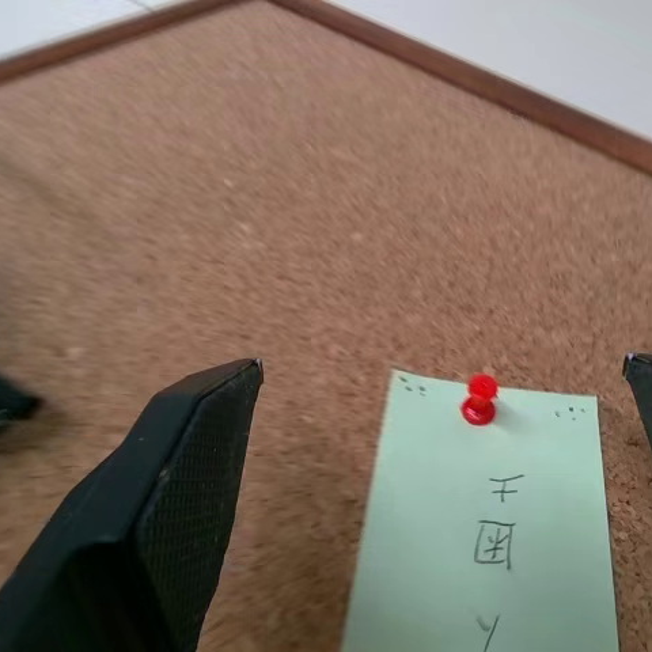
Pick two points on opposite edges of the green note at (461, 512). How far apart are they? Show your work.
Physical size ≈ 5.1 cm
Edges: (367, 512), (606, 512)
Size in pixels = 606 - 367 = 239 px
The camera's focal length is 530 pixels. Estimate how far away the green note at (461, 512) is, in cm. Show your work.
Distance = focal length · physical size / size in pixels = 530 · 5.1 / 239 = 11.3 cm
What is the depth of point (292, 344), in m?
0.139
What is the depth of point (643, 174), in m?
0.189
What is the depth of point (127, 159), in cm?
18.9
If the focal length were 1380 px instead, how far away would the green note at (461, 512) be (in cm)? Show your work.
Distance = focal length · physical size / size in pixels = 1380 · 5.1 / 239 = 29.4 cm
